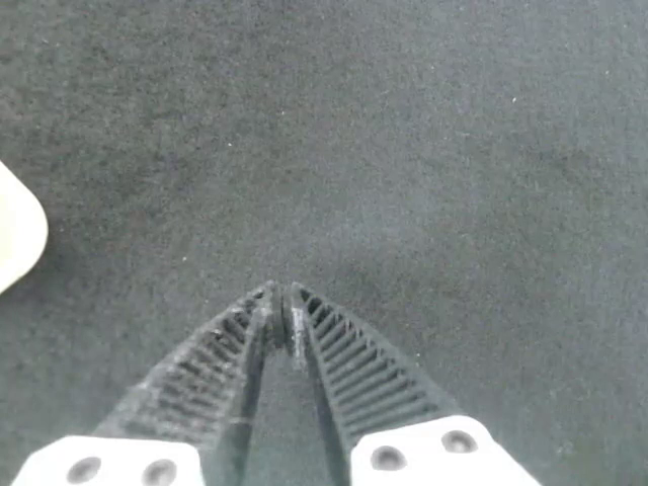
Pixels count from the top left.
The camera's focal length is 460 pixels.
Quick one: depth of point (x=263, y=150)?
0.171 meters

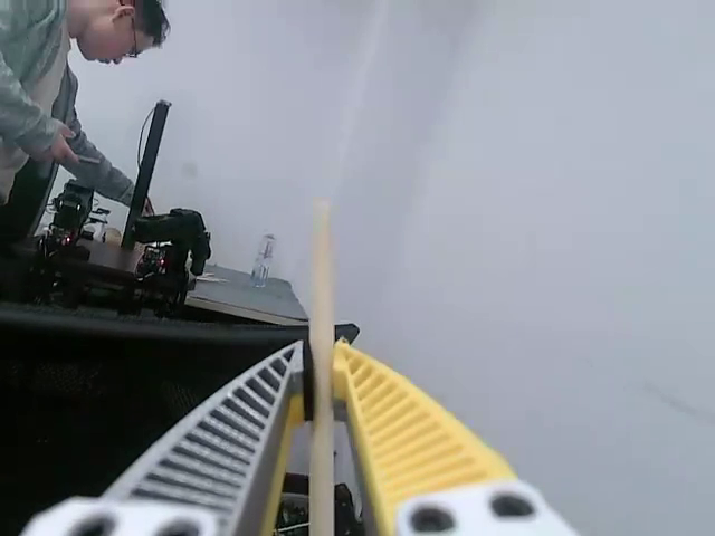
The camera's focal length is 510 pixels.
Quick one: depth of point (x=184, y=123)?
1.725 meters

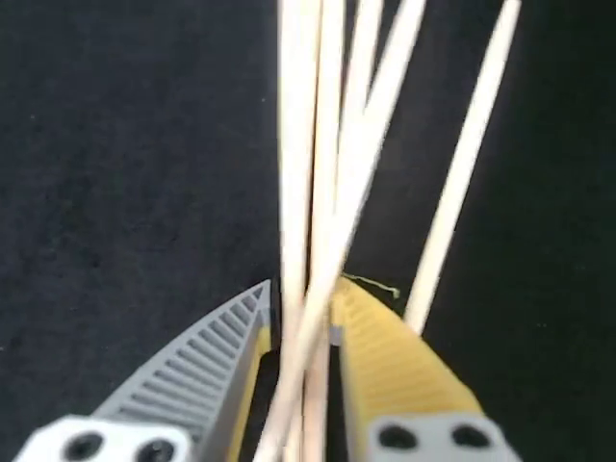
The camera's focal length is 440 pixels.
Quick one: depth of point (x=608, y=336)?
0.122 meters

